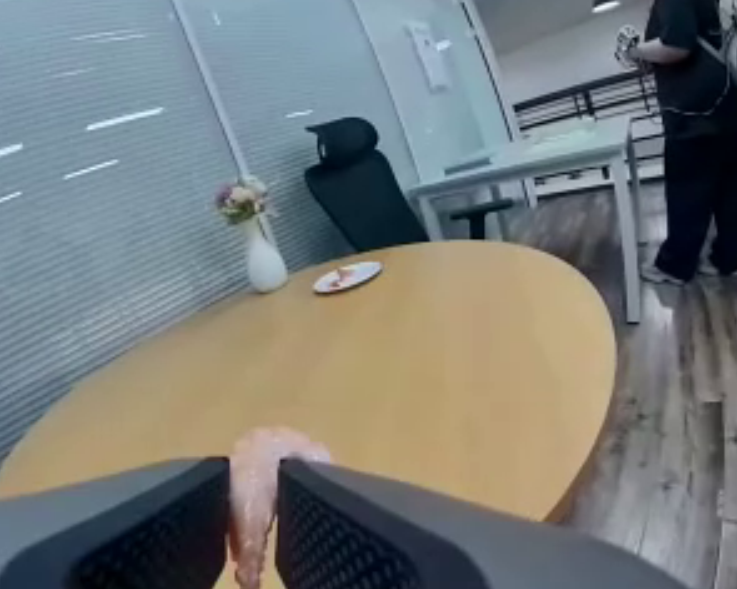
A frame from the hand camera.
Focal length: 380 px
the point at (x=390, y=23) z distance from camera: 196.7 centimetres
Distance (the point at (x=188, y=141), the point at (x=415, y=91)): 152.2 centimetres
farther from lens, the point at (x=438, y=143) or the point at (x=61, y=168): The point at (x=438, y=143)
measured depth of the point at (x=38, y=18): 63.8 centimetres
lens-to-point at (x=188, y=141) distance: 103.0 centimetres
depth of the point at (x=463, y=365): 43.4 centimetres
depth to the point at (x=415, y=91): 208.3 centimetres
